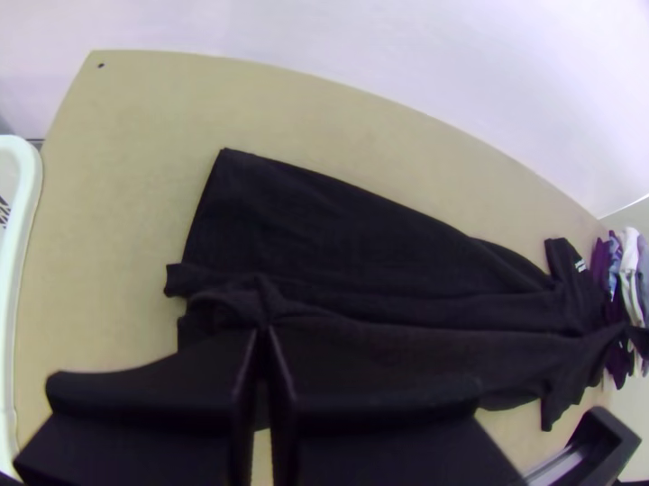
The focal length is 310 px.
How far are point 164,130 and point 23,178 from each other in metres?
0.128

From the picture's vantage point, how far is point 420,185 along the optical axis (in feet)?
1.024

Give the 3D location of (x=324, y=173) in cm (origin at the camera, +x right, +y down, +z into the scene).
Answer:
(0.1, -6.1, 26.9)

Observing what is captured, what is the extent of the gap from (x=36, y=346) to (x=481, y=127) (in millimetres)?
715

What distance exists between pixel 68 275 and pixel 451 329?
1.001 feet

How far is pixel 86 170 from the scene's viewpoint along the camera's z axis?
0.188 meters

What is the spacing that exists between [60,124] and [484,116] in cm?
64.1

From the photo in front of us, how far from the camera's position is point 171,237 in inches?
8.04

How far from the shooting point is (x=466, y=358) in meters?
0.240

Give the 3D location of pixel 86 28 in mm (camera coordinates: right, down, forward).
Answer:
(-329, -332, 274)

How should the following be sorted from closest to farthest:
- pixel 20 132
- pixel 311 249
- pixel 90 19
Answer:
pixel 311 249 → pixel 90 19 → pixel 20 132

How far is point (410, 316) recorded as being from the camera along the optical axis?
0.242m

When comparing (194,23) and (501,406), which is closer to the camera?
(501,406)

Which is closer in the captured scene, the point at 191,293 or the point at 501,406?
the point at 191,293

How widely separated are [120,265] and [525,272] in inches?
16.39

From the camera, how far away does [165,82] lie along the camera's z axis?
235 millimetres

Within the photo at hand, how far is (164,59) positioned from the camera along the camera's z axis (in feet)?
0.793

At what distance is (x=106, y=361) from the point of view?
16.2 cm

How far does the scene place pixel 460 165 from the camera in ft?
1.157

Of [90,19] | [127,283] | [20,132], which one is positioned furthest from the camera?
[20,132]

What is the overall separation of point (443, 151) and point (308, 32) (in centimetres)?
24.1

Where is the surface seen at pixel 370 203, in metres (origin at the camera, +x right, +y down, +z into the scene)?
(0.040, -0.033, 0.260)

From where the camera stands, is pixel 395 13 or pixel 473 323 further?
pixel 395 13
